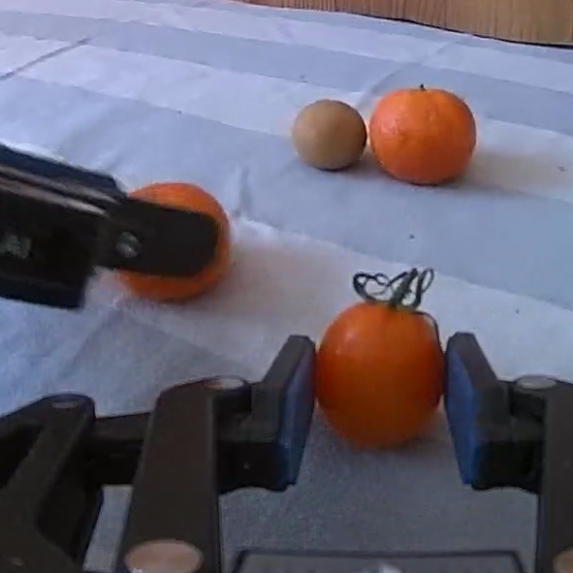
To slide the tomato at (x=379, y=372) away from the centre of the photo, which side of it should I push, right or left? Left.
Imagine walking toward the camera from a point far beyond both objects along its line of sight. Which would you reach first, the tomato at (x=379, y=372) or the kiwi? The kiwi.
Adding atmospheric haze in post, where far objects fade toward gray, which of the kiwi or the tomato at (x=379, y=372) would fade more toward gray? The kiwi.
